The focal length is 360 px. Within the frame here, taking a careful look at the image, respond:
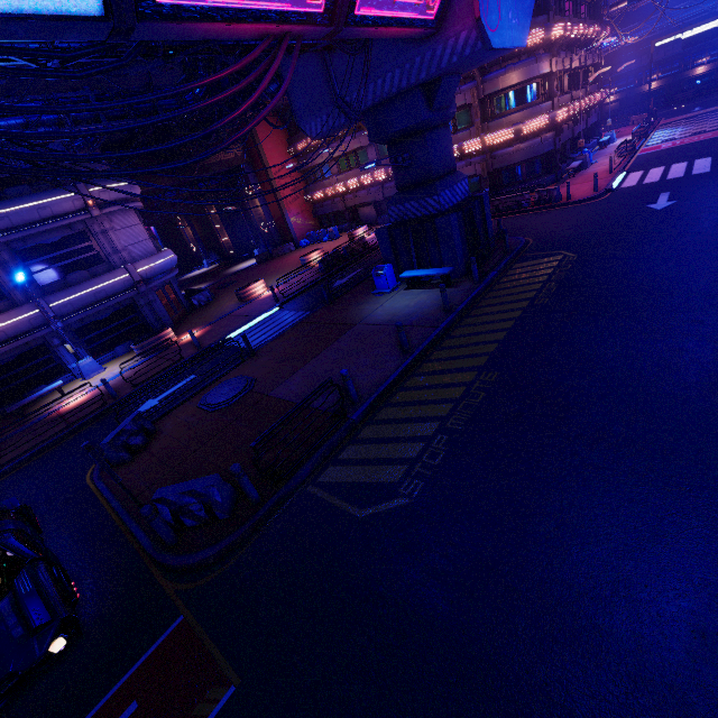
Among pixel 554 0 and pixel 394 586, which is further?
pixel 554 0

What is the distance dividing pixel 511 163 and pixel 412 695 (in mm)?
30321

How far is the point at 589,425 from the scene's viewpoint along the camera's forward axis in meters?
7.12

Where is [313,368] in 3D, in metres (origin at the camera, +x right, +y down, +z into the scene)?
(-1.60, 0.34, 12.67)

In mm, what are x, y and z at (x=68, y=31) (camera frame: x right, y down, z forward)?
(-4099, -4622, 5074)

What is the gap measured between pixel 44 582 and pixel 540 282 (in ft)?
52.2

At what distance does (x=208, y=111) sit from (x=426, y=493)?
2710 cm

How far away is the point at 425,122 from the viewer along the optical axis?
1405 cm

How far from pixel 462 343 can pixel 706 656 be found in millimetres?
8327

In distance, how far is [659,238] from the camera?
13617 mm

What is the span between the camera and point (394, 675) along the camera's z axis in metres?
4.66

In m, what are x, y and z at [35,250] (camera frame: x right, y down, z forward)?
(-17.58, -5.88, 19.50)

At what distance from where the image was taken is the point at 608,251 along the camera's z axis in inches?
550

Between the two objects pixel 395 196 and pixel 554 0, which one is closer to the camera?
pixel 395 196

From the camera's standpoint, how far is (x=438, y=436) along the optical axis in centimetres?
815

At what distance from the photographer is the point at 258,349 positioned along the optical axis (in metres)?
16.0

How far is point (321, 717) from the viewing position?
4.53 m

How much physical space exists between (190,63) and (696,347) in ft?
73.1

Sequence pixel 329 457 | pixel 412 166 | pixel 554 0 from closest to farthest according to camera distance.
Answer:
1. pixel 329 457
2. pixel 412 166
3. pixel 554 0

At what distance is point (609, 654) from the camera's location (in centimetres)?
421

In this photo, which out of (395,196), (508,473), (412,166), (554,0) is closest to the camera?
(508,473)

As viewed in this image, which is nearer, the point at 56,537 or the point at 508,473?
the point at 508,473

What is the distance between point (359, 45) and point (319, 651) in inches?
683
